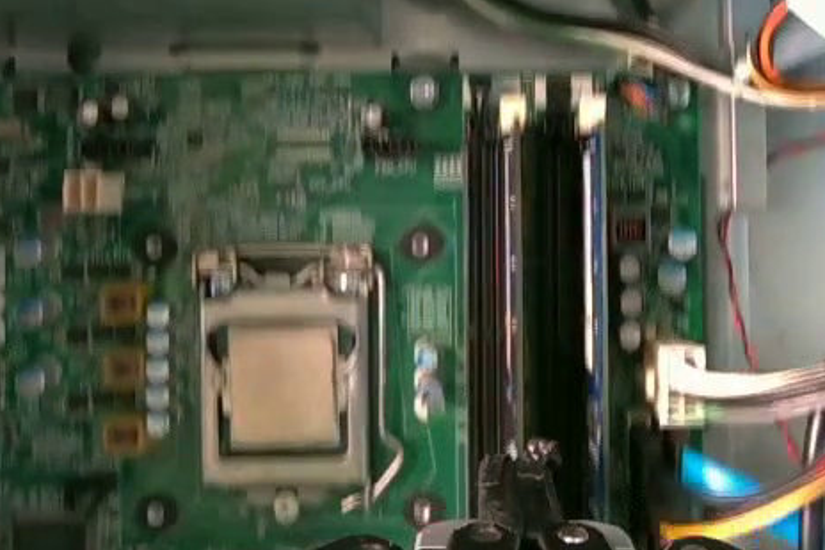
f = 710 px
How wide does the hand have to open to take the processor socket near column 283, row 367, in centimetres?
4.5 cm wide.
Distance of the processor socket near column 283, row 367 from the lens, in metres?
Roughly 0.194 m from the viewpoint.
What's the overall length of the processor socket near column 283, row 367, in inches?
I'd guess 2.6 in.
